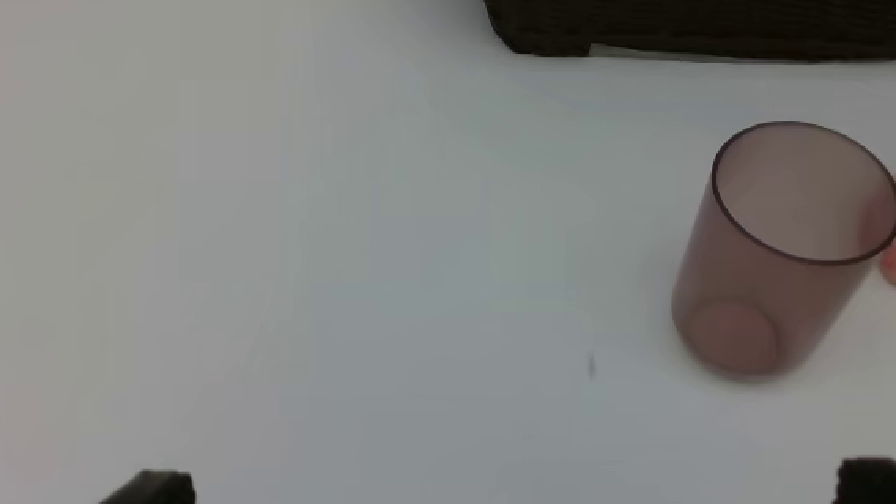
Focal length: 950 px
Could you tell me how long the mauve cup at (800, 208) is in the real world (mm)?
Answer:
113
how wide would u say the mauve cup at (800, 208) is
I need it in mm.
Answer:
68
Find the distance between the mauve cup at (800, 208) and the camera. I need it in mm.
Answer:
412
